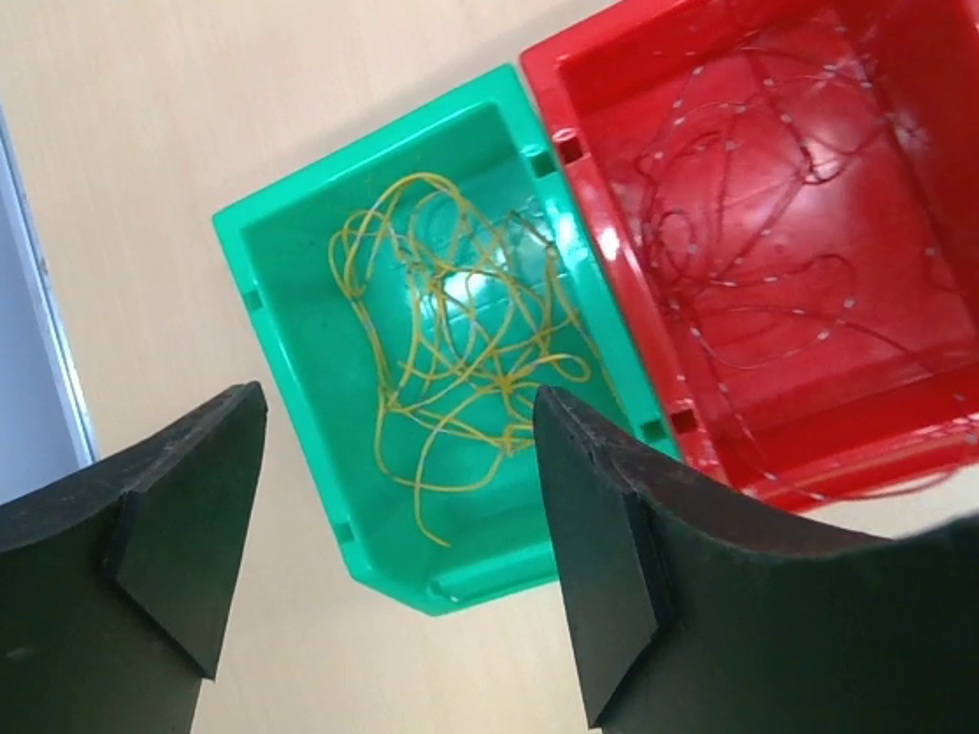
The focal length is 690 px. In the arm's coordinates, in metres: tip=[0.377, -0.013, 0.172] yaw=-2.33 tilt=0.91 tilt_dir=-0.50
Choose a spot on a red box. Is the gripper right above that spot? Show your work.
Red box: pixel (764, 123)
Where the gripper would land: (521, 353)
Error right in the picture ≈ 0.094 m
Error up in the picture ≈ 0.089 m
Picture right, in the arm's axes = (cos(yaw), sin(yaw)) = (cos(-2.33), sin(-2.33)) = (-0.688, -0.725)
Picture up, in the arm's axes = (-sin(yaw), cos(yaw)) = (0.725, -0.688)
Move = error right × picture right + error up × picture up = 0.094 × (-0.688, -0.725) + 0.089 × (0.725, -0.688) = (0.000, -0.129) m
Target = tip + move = (0.377, -0.013) + (0.000, -0.129) = (0.377, -0.142) m
Distance to move = √(0.000² + (-0.129)²) = 0.129 m
Lined up (within 0.02 m)? 0.129 ≥ 0.02, so no
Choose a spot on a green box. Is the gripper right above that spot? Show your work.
Green box: pixel (479, 136)
Where the gripper would land: (521, 353)
Error right in the picture ≈ -0.006 m
Error up in the picture ≈ 0.080 m
Picture right, in the arm's axes = (cos(yaw), sin(yaw)) = (cos(-2.33), sin(-2.33)) = (-0.688, -0.725)
Picture up, in the arm's axes = (-sin(yaw), cos(yaw)) = (0.725, -0.688)
Move = error right × picture right + error up × picture up = -0.006 × (-0.688, -0.725) + 0.080 × (0.725, -0.688) = (0.062, -0.051) m
Target = tip + move = (0.377, -0.013) + (0.062, -0.051) = (0.439, -0.064) m
Distance to move = √(0.062² + (-0.051)²) = 0.080 m
Lined up (within 0.02 m)? 0.080 ≥ 0.02, so no
